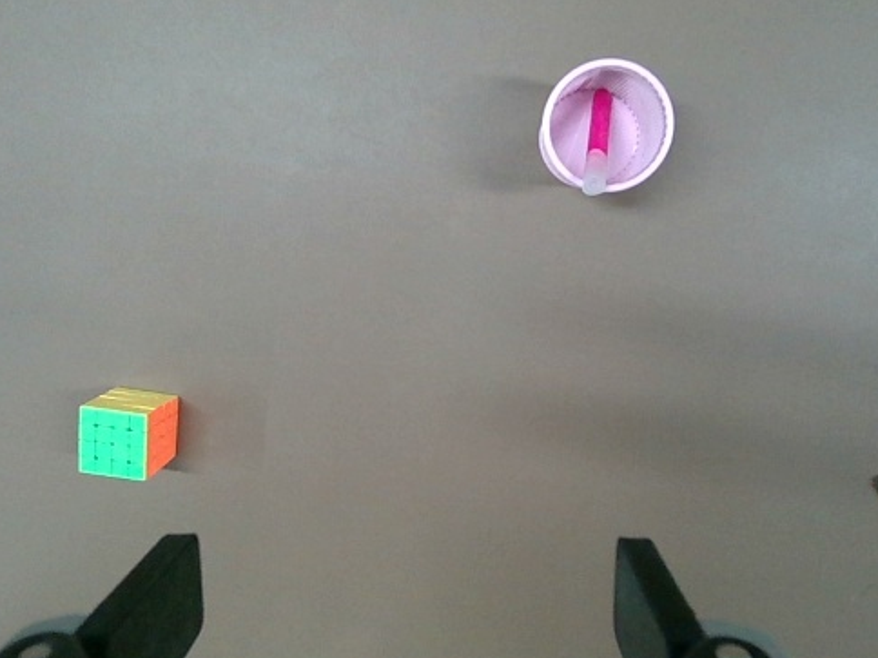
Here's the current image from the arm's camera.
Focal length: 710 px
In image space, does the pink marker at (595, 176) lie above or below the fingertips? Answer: Above.
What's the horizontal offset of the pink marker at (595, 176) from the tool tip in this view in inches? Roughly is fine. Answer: Right: 4 in.
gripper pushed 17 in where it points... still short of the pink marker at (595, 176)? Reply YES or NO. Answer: NO.
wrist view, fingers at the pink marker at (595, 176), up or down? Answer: Up.
